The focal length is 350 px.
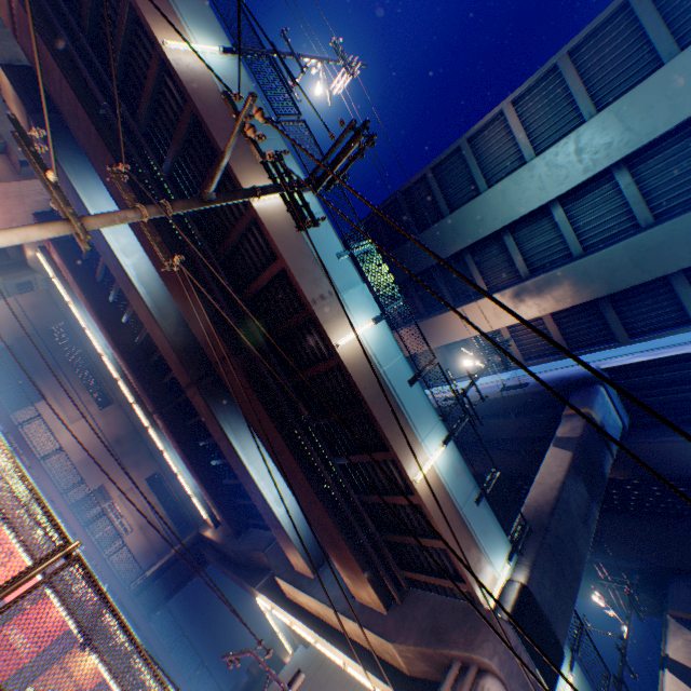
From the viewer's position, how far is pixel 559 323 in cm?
2069

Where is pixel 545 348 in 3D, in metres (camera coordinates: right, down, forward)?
(12.74, 0.17, 21.98)

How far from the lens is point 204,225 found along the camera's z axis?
12891mm

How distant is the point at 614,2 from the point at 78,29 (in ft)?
66.7

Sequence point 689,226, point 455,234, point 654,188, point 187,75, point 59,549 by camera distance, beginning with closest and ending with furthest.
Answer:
point 59,549, point 187,75, point 689,226, point 654,188, point 455,234

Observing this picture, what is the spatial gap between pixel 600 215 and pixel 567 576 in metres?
16.4

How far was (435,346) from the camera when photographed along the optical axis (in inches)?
995

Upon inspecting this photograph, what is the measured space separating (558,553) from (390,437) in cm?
897

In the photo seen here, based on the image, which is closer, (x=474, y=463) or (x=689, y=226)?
(x=689, y=226)

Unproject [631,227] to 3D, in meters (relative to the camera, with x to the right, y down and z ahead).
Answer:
(13.75, -5.69, 16.64)

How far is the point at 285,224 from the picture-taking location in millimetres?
10836

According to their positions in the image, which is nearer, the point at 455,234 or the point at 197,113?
the point at 197,113

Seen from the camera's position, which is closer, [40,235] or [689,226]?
[40,235]

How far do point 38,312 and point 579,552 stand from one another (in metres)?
53.0

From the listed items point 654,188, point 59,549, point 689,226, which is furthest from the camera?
point 654,188

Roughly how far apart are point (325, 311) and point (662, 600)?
29792 millimetres

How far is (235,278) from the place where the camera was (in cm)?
1305

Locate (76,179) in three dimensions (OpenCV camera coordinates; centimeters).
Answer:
(-1232, -758, 1580)

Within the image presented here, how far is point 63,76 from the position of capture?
1157 cm

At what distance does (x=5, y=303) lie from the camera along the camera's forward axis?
38.2 m

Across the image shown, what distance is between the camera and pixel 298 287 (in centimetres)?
1059

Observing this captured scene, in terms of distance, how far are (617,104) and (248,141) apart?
55.7 ft

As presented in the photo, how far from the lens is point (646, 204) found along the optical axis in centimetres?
1596
